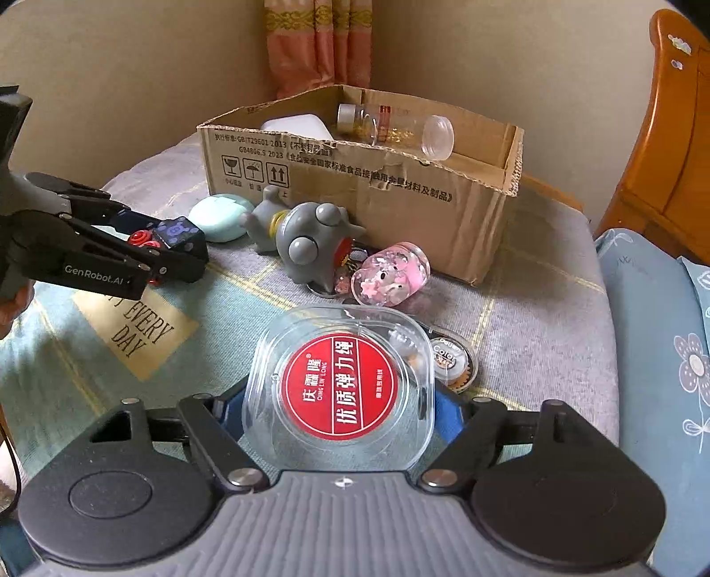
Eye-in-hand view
Looking at the point at x=469, y=253 and the point at x=133, y=365, what sits nearer the lens is the point at x=133, y=365.
Between the point at x=337, y=55 and the point at x=282, y=535, the more distant from the lens is the point at x=337, y=55.
Along the optical axis, the point at x=186, y=108 is offset behind the point at x=147, y=176 by 9.3 in.
In camera coordinates, the point at x=574, y=364 has a depth of 7.2 in.
